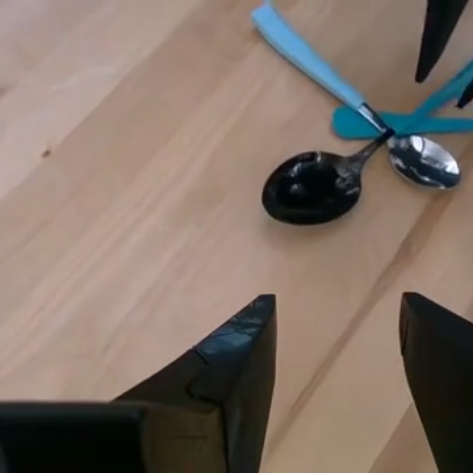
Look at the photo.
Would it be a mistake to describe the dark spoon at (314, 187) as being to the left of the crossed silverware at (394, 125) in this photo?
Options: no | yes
no
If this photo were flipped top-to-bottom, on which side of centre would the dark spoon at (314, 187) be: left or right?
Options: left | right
right
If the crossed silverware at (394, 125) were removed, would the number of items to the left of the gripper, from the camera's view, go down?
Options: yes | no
no
